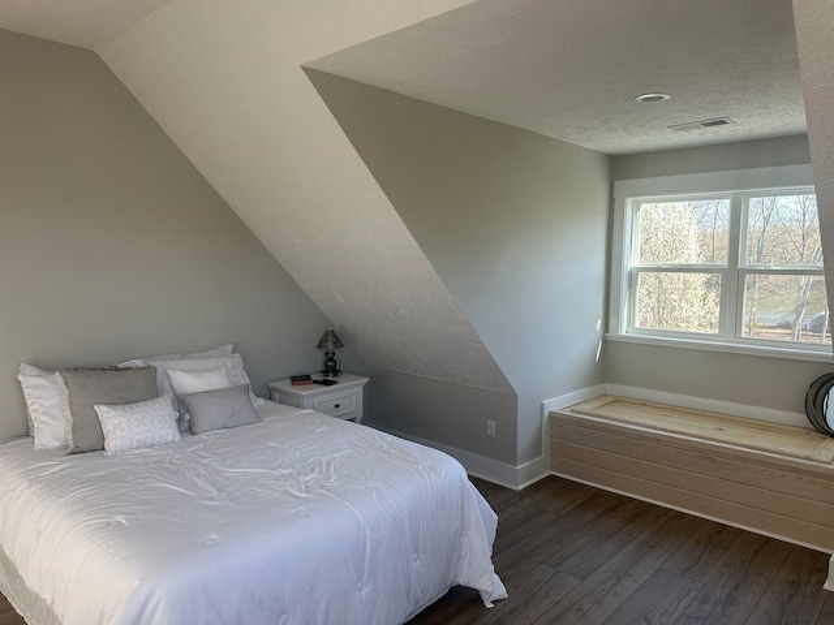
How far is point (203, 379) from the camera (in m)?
3.262
